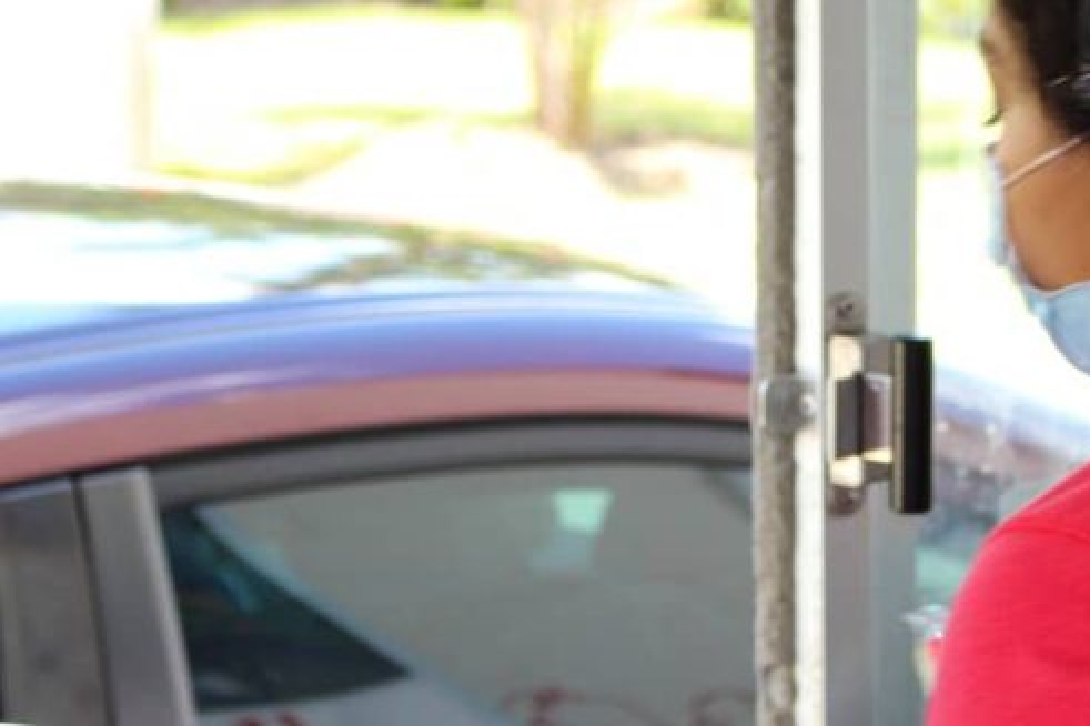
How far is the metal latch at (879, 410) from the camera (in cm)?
268.0
